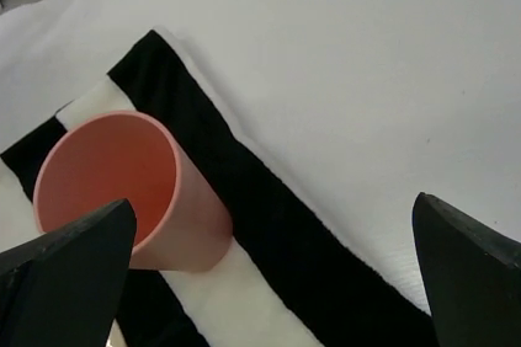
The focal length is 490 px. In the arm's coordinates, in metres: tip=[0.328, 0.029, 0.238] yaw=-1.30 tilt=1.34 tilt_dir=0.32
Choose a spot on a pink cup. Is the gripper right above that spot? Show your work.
Pink cup: at (121, 154)
Where the gripper would land: (349, 305)
Offset right in the picture ≈ -0.124 m
Offset up in the picture ≈ 0.081 m
Picture right, in the arm's axes = (cos(yaw), sin(yaw)) = (cos(-1.30), sin(-1.30)) = (0.267, -0.964)
Picture up, in the arm's axes = (-sin(yaw), cos(yaw)) = (0.964, 0.267)
Move = offset right × picture right + offset up × picture up = -0.124 × (0.267, -0.964) + 0.081 × (0.964, 0.267) = (0.045, 0.141) m
Goal = tip + move = (0.328, 0.029) + (0.045, 0.141) = (0.373, 0.170) m
Distance to move = √(0.045² + 0.141²) = 0.148 m
Lined up (within 0.02 m)? 0.148 ≥ 0.02, so no
